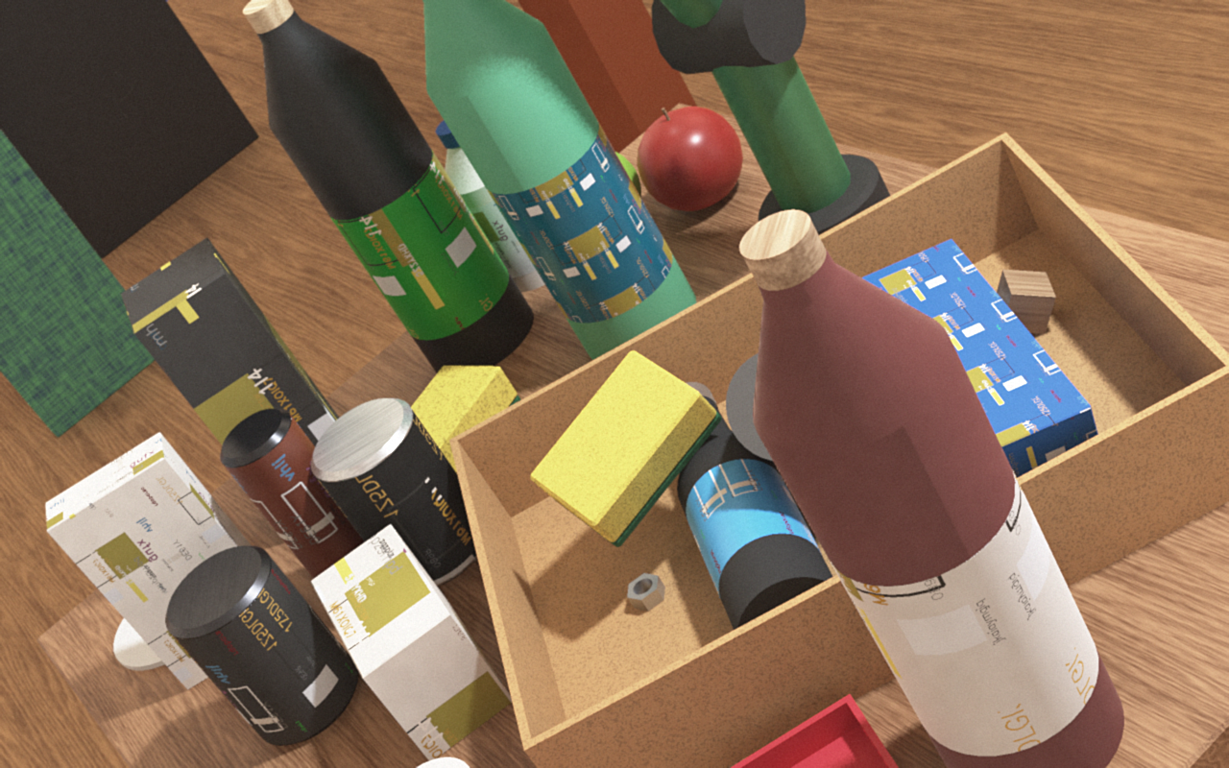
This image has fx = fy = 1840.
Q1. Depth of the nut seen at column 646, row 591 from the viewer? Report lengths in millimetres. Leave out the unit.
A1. 1071

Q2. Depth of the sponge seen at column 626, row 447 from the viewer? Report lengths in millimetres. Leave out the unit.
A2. 1051

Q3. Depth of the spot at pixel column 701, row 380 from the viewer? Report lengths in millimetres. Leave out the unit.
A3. 1186

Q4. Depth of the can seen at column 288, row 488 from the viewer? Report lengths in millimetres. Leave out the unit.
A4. 1172

